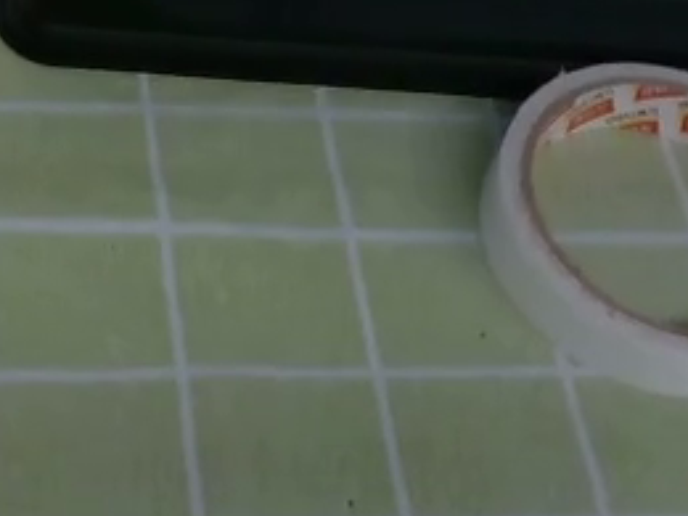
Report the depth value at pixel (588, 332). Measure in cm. Seen from the camera, pixel (588, 332) lies at a depth of 40.8 centimeters.
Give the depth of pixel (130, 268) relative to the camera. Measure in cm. From the viewpoint of this photo, pixel (130, 268) is 40.2 centimeters away.
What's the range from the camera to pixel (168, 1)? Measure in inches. Pixel (168, 1) sits 16.9 inches from the camera.
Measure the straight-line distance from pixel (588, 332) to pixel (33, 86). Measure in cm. The straight-line distance between pixel (588, 332) and pixel (33, 86) is 16.1 centimeters.
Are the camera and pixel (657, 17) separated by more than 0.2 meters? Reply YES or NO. YES
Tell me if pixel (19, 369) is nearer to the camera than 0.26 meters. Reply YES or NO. NO
